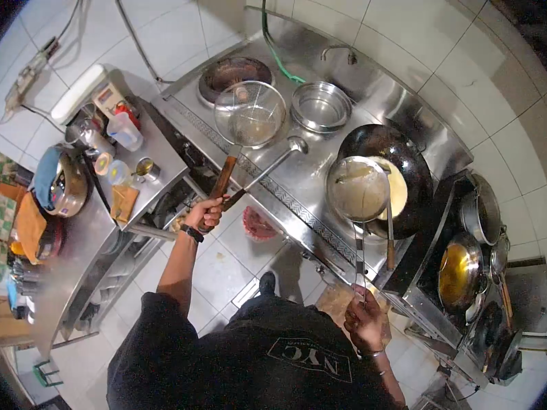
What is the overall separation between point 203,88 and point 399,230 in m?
1.181

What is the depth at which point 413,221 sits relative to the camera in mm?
809

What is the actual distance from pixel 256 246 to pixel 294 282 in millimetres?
387

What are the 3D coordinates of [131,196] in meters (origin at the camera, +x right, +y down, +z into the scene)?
(-0.575, -0.036, 0.711)

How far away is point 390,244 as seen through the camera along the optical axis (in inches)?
24.31

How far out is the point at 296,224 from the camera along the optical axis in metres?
0.805

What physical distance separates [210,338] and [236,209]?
1.114m

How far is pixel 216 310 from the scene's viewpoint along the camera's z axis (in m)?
1.356

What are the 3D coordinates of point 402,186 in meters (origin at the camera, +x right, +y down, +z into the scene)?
(0.547, -0.079, 0.775)

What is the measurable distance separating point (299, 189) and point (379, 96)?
761 millimetres

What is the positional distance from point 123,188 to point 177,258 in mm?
510

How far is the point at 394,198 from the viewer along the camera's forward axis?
2.553ft

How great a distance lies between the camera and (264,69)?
3.115ft

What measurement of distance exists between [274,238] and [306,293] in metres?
0.487

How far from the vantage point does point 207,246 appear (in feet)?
4.809

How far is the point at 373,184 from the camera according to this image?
51.3 cm

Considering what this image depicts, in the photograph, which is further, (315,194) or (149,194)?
(315,194)

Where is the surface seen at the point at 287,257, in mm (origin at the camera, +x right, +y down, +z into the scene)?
(95, 359, 1415)

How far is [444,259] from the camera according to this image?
579 mm
